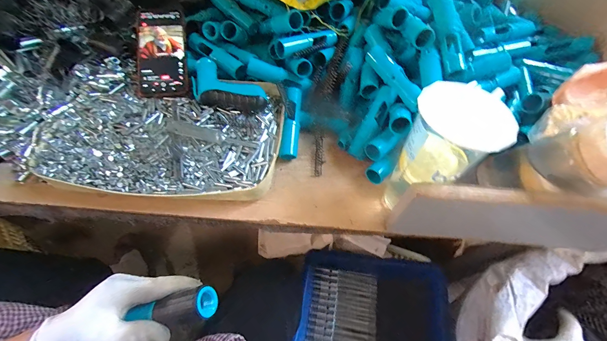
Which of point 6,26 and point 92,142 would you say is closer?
point 92,142

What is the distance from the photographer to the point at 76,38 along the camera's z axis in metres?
0.489

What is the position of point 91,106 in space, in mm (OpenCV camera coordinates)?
(-335, -101, 413)

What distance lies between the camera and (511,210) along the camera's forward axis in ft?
1.373

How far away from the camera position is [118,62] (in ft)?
1.509

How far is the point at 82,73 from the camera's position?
1.464 feet

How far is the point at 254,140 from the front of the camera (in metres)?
0.398

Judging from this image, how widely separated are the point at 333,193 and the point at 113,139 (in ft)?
1.083

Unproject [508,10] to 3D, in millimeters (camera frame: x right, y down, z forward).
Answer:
(445, -347, 566)

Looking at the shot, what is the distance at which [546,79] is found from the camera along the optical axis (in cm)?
44.6

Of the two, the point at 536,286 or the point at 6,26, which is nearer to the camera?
the point at 536,286

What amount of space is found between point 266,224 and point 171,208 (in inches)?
5.38

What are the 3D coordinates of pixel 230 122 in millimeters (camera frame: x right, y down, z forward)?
(-116, -76, 415)

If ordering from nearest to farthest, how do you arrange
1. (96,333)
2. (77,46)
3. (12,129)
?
(96,333) → (12,129) → (77,46)

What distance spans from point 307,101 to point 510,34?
1.250 feet

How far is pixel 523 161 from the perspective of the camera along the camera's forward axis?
342 millimetres

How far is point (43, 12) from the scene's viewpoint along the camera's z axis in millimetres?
445

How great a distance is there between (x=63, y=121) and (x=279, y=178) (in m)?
0.335

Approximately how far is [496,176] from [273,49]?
413 mm

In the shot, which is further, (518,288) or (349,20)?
(349,20)

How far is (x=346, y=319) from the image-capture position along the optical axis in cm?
51.9

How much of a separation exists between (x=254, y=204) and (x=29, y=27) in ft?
1.630

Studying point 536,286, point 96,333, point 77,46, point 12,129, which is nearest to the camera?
point 96,333
